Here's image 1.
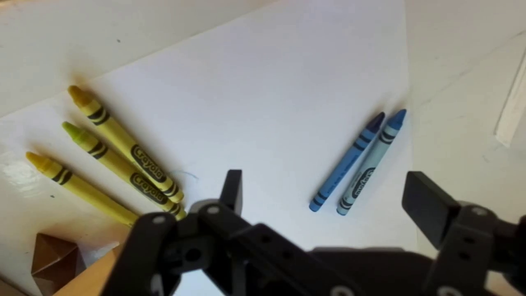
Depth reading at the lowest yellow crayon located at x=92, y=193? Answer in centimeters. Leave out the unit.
17.9

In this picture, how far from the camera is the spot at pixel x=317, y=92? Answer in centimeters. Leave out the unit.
17.0

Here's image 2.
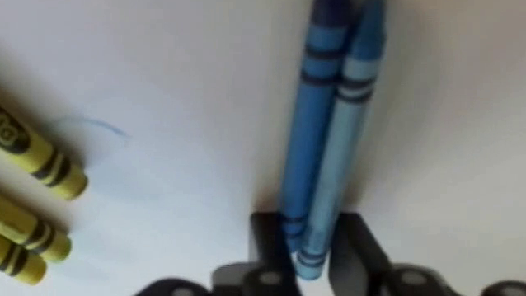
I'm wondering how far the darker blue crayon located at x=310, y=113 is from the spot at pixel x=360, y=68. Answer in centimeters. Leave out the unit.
1.5

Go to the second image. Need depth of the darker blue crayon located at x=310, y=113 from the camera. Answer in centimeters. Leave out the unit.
13.6

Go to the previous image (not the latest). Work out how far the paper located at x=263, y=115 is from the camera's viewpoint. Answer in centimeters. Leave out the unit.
17.3

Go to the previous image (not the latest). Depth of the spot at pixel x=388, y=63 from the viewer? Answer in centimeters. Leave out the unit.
16.7

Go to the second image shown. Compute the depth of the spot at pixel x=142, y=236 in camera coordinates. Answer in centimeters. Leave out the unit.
17.0

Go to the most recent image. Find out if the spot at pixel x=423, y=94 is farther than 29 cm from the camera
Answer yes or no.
No

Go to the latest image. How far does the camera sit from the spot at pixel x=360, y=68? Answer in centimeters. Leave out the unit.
12.6

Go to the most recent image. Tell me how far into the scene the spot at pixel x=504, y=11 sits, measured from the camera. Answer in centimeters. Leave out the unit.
13.4

